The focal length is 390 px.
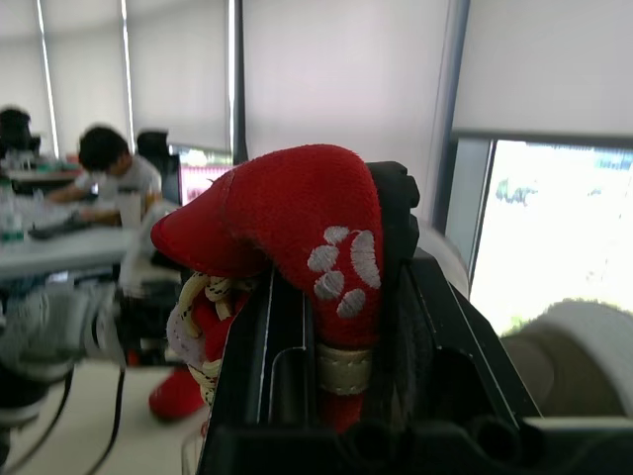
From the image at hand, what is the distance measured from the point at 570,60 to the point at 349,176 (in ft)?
3.311

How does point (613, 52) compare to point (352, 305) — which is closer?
point (352, 305)

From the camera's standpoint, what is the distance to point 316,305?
68 millimetres

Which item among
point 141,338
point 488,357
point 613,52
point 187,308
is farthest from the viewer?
point 613,52

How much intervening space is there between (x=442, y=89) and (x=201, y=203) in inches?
43.38

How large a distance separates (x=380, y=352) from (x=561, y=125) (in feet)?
3.263

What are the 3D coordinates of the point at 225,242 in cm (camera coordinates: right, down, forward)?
(-1.9, 0.1, 7.8)

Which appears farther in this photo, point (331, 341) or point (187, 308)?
point (187, 308)

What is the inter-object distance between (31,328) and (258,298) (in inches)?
13.29

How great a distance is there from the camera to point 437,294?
0.066 metres

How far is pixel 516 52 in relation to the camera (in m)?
0.910

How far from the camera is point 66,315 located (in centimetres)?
31.3

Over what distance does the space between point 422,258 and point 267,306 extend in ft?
0.101

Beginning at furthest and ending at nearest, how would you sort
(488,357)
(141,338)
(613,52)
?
(613,52) → (141,338) → (488,357)

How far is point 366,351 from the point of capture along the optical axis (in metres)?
0.073

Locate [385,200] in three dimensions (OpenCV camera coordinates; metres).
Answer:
(0.013, -0.007, 0.075)

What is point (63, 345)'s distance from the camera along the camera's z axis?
12.16 inches

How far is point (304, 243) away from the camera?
6.7cm

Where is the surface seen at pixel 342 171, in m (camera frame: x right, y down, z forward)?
(0.004, -0.012, 0.069)

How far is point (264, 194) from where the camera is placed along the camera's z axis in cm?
6.9

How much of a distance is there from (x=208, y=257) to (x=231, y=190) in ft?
0.053

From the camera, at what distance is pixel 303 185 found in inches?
2.70
